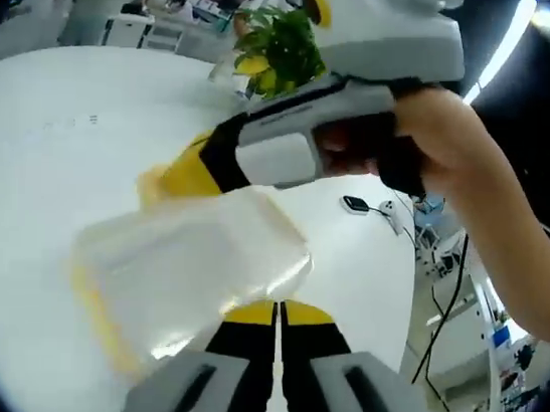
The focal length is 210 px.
[request] how far pixel (356, 219) from pixel (306, 188)
Measure in centimetres. Leave out the unit.
[reply] 15.4
[request] Estimate the distance between the camera and pixel (376, 346). Measure in centimetres. Leave out the unit.
[reply] 23.9
[request] Give an estimate of the distance between pixel (365, 107) and pixel (125, 217). Measure in centimetres. Leave out the unit.
[reply] 22.1
[request] How far does the camera sit from pixel (440, 288), in centimetres? Leave out the unit.
[reply] 247.6
[request] Camera-wise, pixel (325, 307) or pixel (356, 219), which is closer?
[reply] pixel (325, 307)
